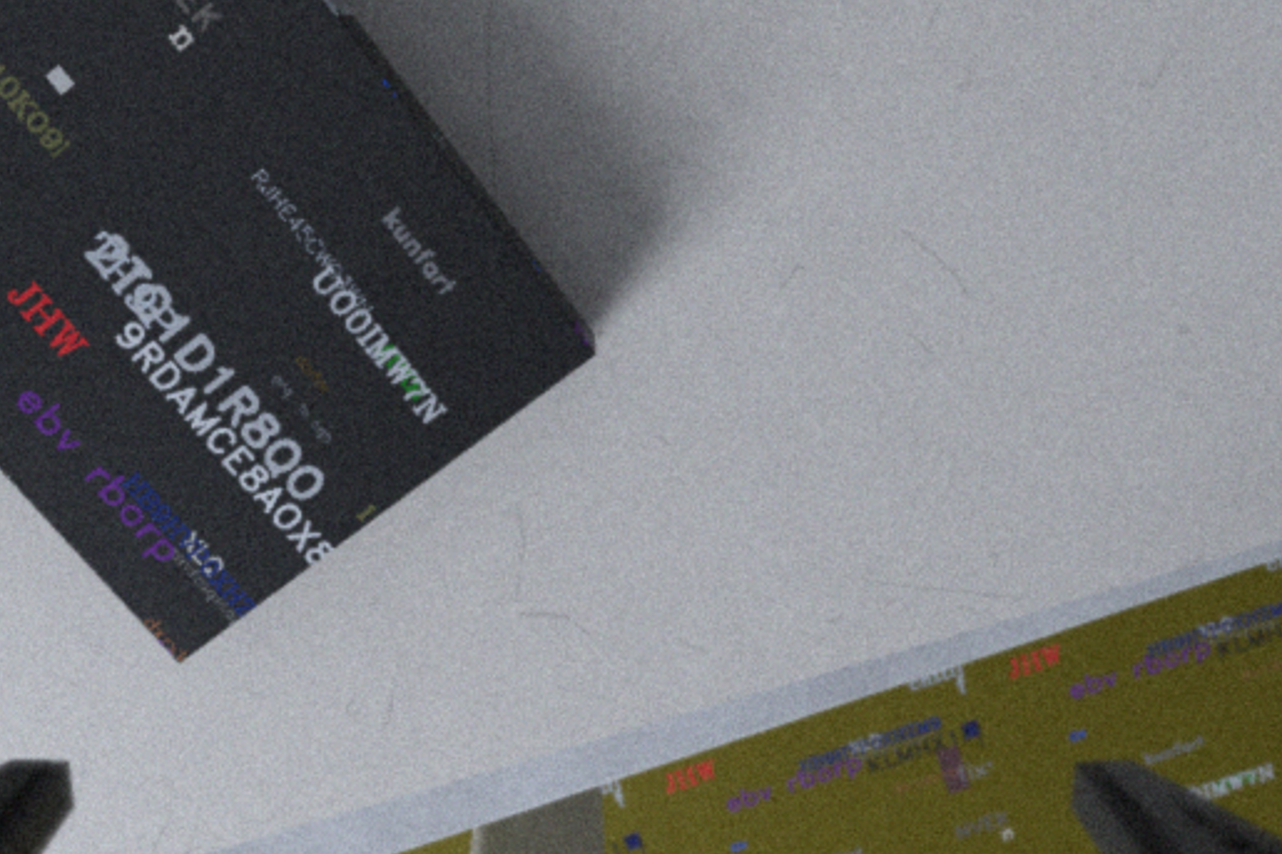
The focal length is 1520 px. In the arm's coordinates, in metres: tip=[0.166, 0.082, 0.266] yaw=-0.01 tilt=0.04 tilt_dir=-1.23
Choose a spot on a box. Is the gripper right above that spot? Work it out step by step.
Box: at (138, 247)
Where the gripper would land: (561, 283)
Offset right in the picture ≈ -0.096 m
Offset up in the picture ≈ 0.012 m
Picture right, in the arm's axes = (cos(yaw), sin(yaw)) = (cos(-0.01), sin(-0.01)) = (1.000, -0.010)
Picture up, in the arm's axes = (-sin(yaw), cos(yaw)) = (0.010, 1.000)
Move = offset right × picture right + offset up × picture up = -0.096 × (1.000, -0.010) + 0.012 × (0.010, 1.000) = (-0.096, 0.013) m
New position = tip + move = (0.166, 0.082) + (-0.096, 0.013) = (0.070, 0.095) m
Distance to move = √((-0.096)² + 0.013²) = 0.097 m
Lined up (within 0.02 m)? 0.097 ≥ 0.02, so no
